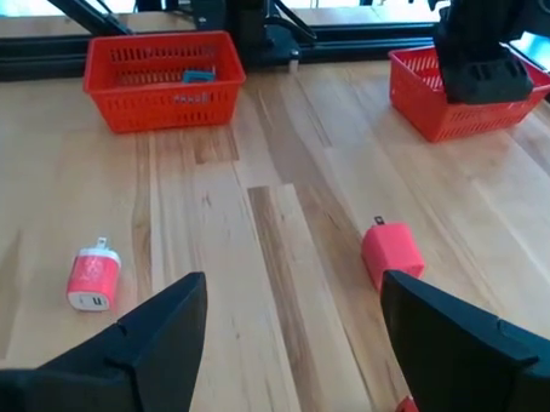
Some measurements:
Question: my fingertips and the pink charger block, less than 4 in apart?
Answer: Nope

